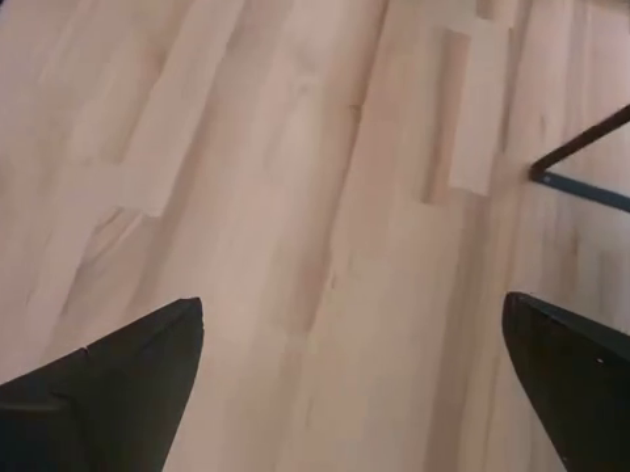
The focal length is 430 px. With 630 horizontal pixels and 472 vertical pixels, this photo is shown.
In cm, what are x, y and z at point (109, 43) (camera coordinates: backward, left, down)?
(-38.2, 18.4, -17.2)

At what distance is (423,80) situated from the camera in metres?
0.424

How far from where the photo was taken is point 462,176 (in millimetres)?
402

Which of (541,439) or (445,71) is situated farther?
(445,71)

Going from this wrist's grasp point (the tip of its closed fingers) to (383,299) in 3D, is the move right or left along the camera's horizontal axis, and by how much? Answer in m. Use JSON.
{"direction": "right", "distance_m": 0.047}

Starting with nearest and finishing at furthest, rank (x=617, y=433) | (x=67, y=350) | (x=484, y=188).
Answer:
1. (x=617, y=433)
2. (x=67, y=350)
3. (x=484, y=188)

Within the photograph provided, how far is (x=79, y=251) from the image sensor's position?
0.330m

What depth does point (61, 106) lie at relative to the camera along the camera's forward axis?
1.177ft

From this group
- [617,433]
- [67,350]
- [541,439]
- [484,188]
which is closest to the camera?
[617,433]

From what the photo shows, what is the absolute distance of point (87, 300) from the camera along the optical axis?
0.321 m

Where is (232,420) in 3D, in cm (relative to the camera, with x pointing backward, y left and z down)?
(-31.5, 6.1, 13.7)

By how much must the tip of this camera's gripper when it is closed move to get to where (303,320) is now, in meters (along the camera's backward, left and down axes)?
(-0.233, 0.020, 0.049)

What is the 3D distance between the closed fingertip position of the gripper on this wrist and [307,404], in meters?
0.244

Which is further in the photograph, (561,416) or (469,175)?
(469,175)

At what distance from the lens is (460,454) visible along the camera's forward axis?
1.096ft

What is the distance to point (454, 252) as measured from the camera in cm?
37.9

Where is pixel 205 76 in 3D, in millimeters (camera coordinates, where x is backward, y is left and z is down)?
(-388, 99, -145)

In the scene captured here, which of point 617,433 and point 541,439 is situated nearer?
point 617,433

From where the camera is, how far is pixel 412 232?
0.378 m

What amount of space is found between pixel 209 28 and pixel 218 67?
0.044 m

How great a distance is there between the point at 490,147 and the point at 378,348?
0.225 metres

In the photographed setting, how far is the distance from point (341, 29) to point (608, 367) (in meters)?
0.421

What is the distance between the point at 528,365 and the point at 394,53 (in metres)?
0.396

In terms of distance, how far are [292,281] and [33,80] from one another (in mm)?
278

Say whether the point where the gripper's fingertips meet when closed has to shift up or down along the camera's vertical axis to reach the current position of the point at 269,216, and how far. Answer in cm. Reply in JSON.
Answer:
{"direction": "up", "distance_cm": 3.5}

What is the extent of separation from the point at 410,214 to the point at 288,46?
0.199 metres

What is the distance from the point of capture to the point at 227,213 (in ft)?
1.170
